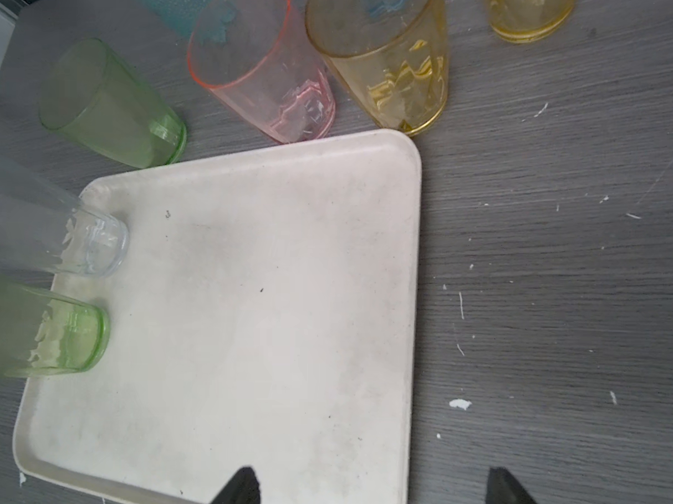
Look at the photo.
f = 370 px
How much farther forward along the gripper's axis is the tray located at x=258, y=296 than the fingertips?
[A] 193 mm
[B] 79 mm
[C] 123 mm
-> A
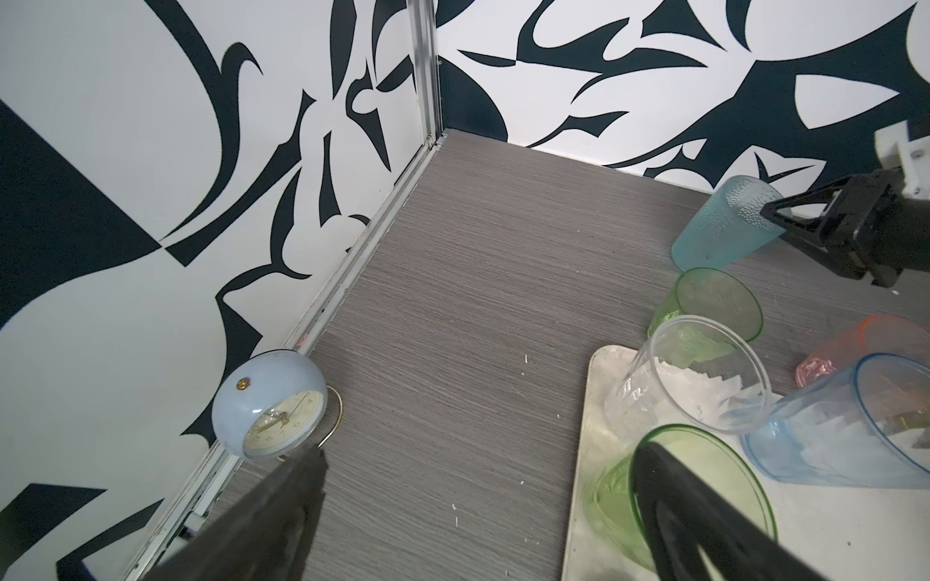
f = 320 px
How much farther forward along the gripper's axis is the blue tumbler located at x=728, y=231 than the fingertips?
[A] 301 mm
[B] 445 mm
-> A
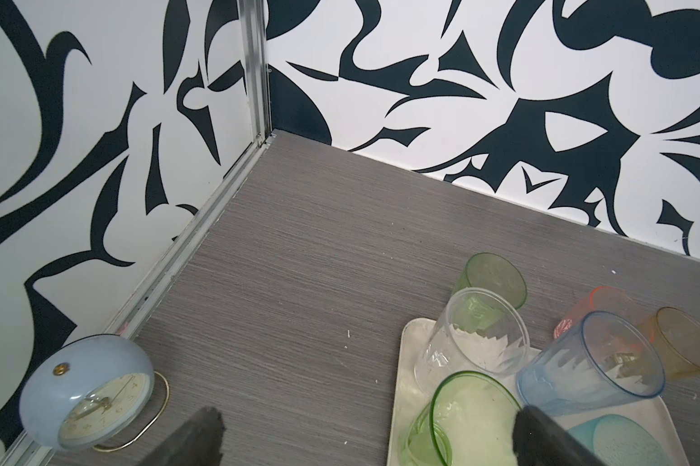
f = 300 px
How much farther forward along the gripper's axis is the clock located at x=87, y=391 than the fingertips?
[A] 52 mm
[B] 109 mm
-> B
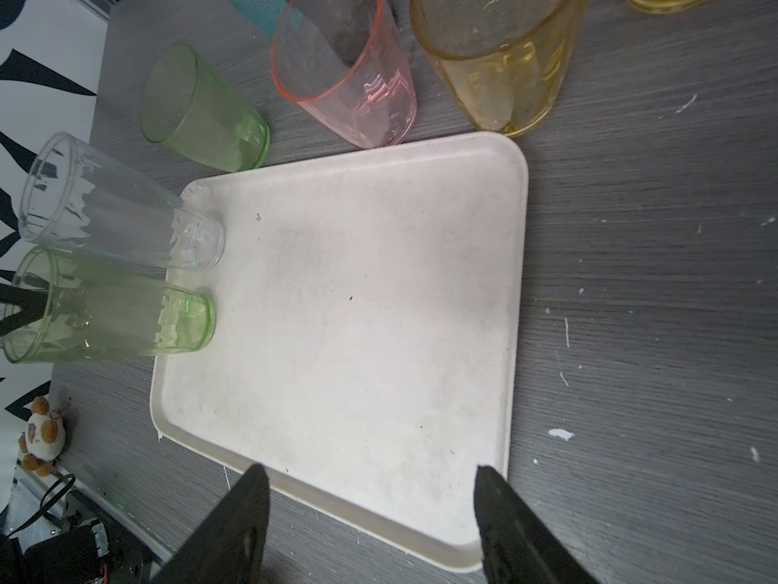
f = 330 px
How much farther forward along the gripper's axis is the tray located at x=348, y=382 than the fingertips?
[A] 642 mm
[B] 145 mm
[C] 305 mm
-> B
